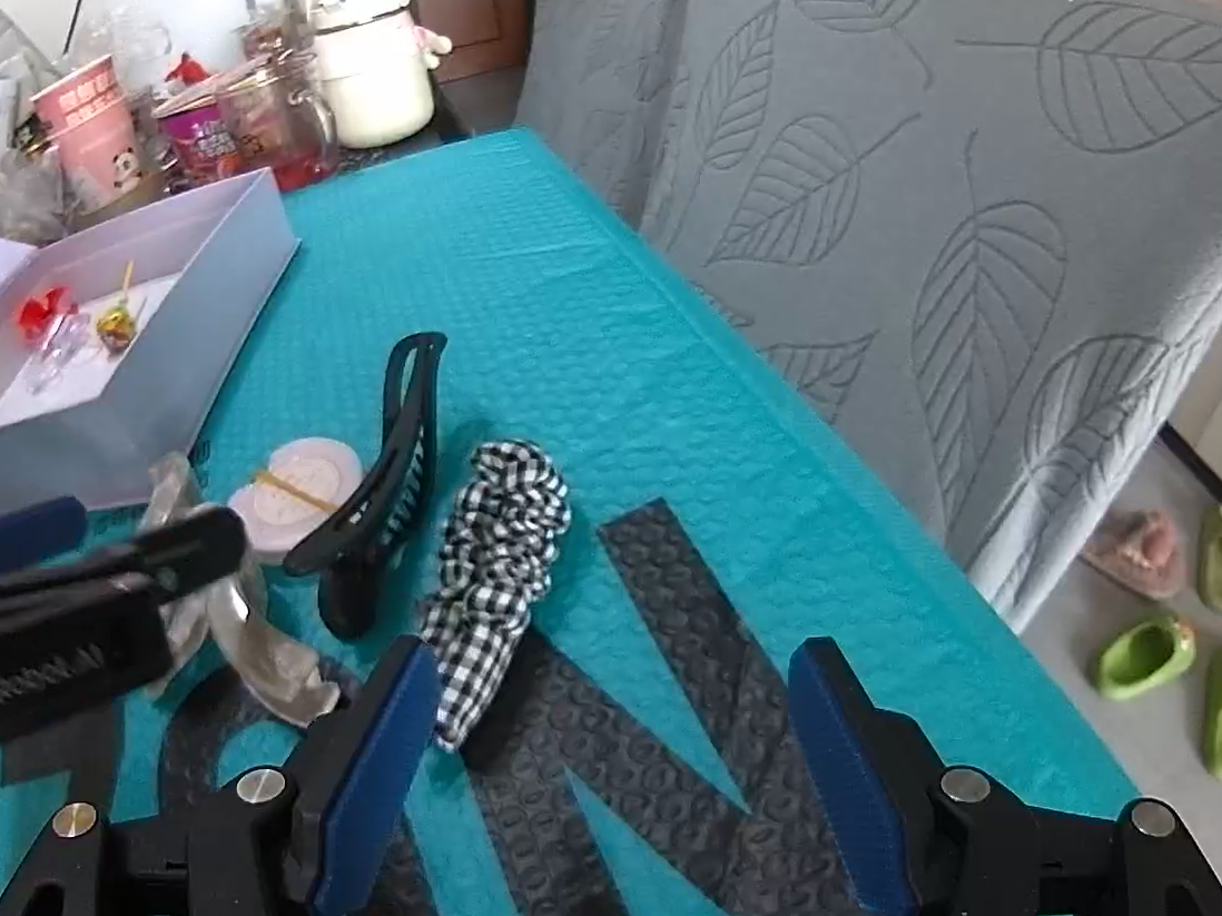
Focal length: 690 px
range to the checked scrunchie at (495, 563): 0.187 m
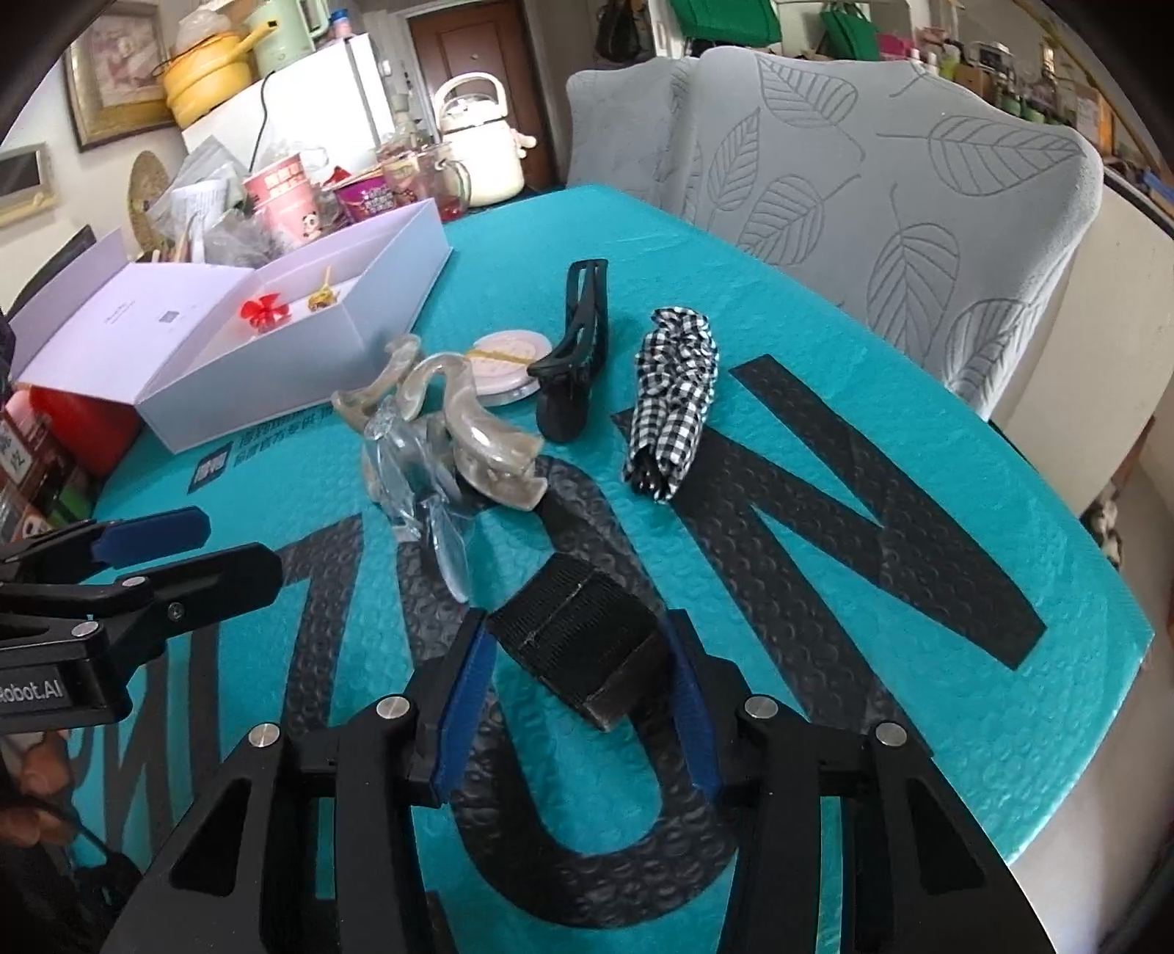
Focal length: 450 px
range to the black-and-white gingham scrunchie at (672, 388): 0.163 m
